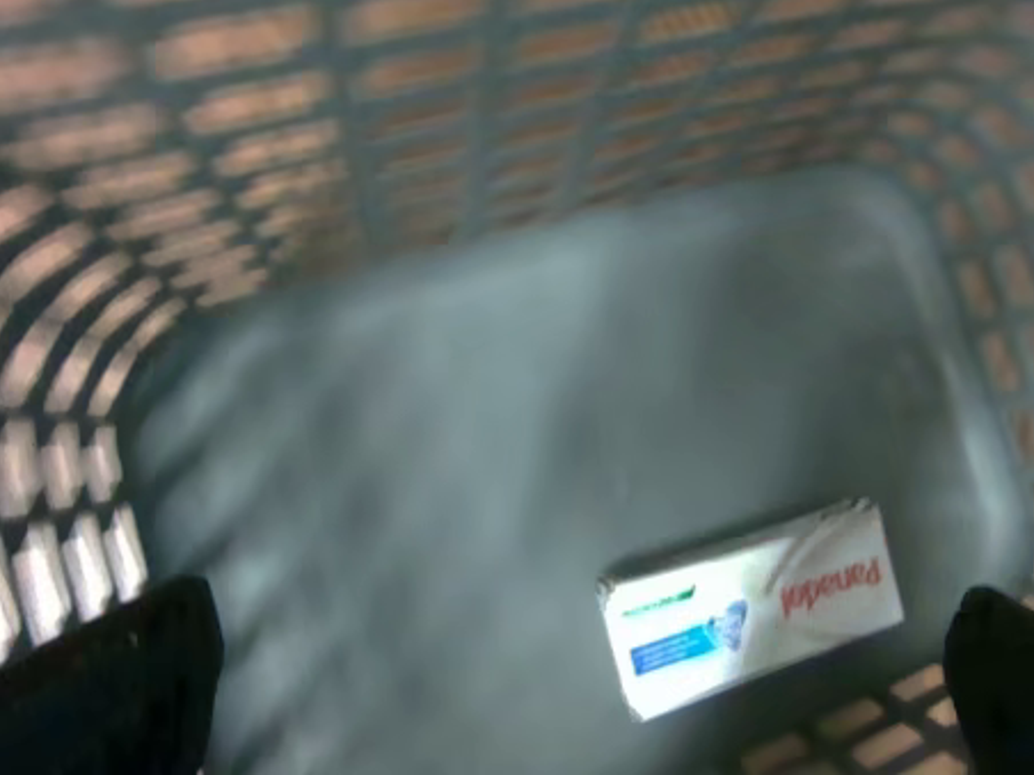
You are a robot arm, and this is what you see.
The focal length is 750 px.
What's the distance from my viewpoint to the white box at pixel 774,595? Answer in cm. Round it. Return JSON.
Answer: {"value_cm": 31}
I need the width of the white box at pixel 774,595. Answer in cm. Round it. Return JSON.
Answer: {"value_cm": 5}
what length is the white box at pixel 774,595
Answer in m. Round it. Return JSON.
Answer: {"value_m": 0.13}
